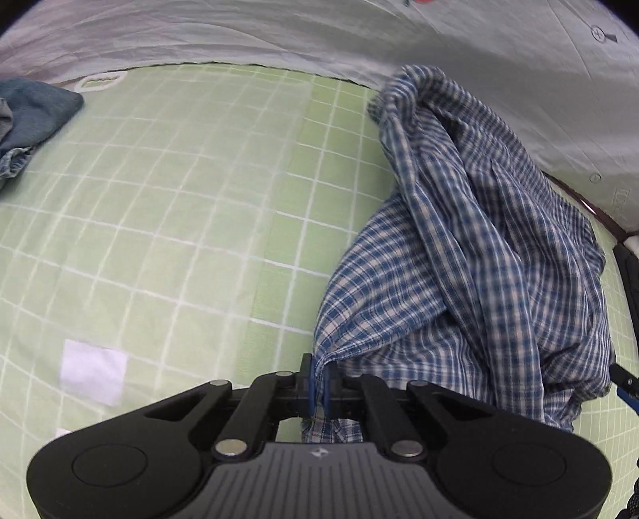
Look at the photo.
From where this photo was taken, how far away is the spot at (462, 220)? Answer in a sentence.
From where the picture was taken, the spot at (462, 220) is about 19 cm away.
depth of the spot at (109, 80)
Answer in a sentence.
The spot at (109, 80) appears at a camera distance of 24 cm.
What depth does the camera see the spot at (94, 294) at? Answer in a sentence.
The estimated depth of the spot at (94, 294) from the camera is 16 cm.
From the viewpoint of this shot, is the spot at (353, 178) under 20 cm away? Write 1 for yes and 0 for no.
0
Find the distance between the spot at (297, 297) and the camera. Answer in a sentence.
The photo places the spot at (297, 297) at a depth of 20 cm.
Tell me the distance between the camera and the spot at (447, 171). Answer in a sentence.
The spot at (447, 171) has a depth from the camera of 20 cm.
Give me the direct distance from the spot at (94, 294) to the spot at (297, 297). Answer in a sentence.
As the crow flies, the spot at (94, 294) to the spot at (297, 297) is 14 cm.
